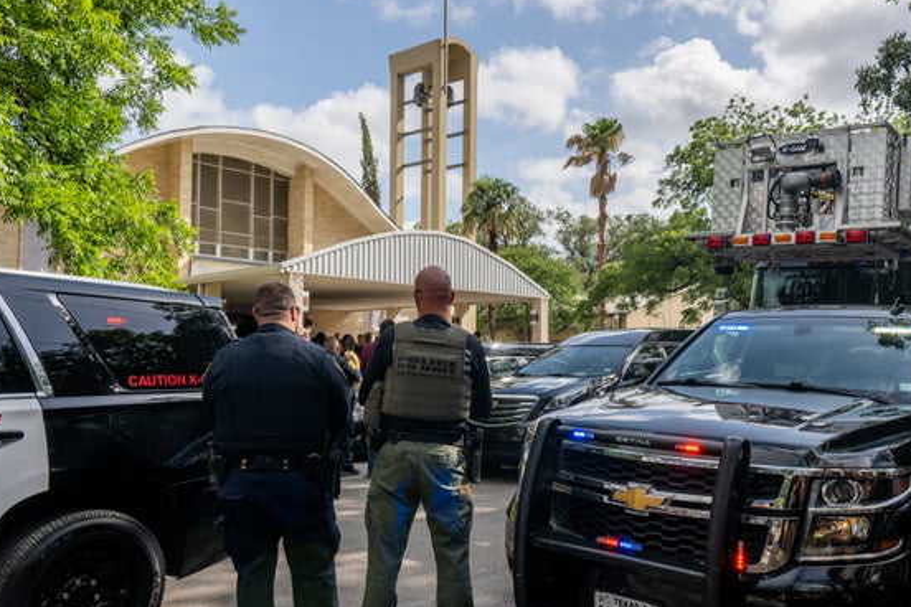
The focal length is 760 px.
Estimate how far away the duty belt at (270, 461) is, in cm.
340.0
